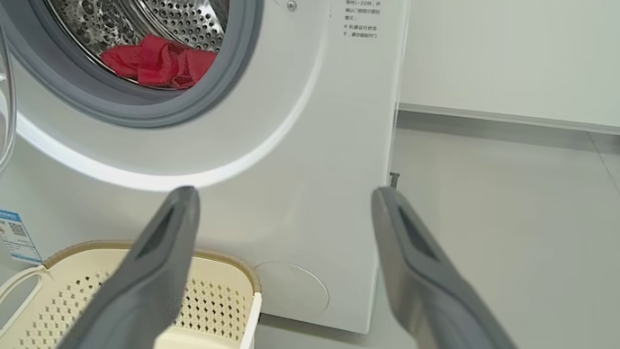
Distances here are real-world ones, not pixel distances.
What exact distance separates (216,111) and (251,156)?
60 mm

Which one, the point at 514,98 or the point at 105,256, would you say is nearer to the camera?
the point at 105,256

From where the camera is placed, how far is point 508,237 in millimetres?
796

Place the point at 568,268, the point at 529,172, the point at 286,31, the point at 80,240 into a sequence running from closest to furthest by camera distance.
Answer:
the point at 286,31 → the point at 80,240 → the point at 568,268 → the point at 529,172

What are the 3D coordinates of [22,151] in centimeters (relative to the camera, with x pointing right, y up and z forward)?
(-36.2, 3.0, 52.1)

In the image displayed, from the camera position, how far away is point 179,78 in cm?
52.5

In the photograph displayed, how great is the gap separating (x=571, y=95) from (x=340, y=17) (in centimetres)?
77.9

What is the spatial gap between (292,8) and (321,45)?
0.041m

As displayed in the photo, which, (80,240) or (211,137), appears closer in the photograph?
(211,137)

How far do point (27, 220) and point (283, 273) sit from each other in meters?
0.383

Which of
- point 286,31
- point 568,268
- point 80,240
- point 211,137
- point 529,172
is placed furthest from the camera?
point 529,172

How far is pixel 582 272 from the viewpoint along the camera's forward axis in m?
0.722

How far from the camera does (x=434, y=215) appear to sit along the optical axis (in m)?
0.849

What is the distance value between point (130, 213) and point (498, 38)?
2.586ft

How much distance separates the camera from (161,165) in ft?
1.672

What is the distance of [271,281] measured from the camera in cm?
56.0

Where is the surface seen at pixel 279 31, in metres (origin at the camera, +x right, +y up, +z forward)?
(-0.029, 0.130, 0.404)

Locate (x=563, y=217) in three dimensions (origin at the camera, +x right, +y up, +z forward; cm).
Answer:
(46.5, -7.9, 84.5)

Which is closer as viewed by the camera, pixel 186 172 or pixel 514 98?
pixel 186 172

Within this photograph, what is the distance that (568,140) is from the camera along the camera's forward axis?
43.23 inches

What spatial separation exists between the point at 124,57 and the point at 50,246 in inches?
12.06

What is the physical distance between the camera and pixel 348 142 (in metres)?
0.430

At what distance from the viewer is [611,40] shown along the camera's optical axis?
88.8 centimetres
